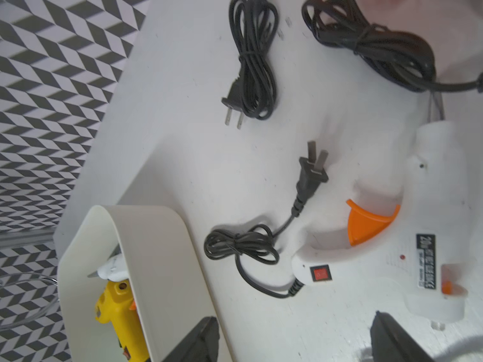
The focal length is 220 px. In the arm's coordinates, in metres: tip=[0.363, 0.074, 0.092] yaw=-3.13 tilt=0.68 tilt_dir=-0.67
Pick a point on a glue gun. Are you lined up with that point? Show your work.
Glue gun: pixel (415, 247)
Going straight down, the gripper lands at: (329, 265)
Error right in the picture ≈ 0.050 m
Error up in the picture ≈ 0.021 m
Picture right, in the arm's axes = (cos(yaw), sin(yaw)) = (cos(-3.13), sin(-3.13)) = (-1.000, -0.012)
Picture up, in the arm's axes = (-sin(yaw), cos(yaw)) = (0.012, -1.000)
Move = error right × picture right + error up × picture up = 0.050 × (-1.000, -0.012) + 0.021 × (0.012, -1.000) = (-0.050, -0.022) m
Target = tip + move = (0.363, 0.074) + (-0.050, -0.022) = (0.313, 0.052) m
Length of the move = √((-0.050)² + (-0.022)²) = 0.055 m
Lined up (within 0.02 m)? 0.055 ≥ 0.02, so no
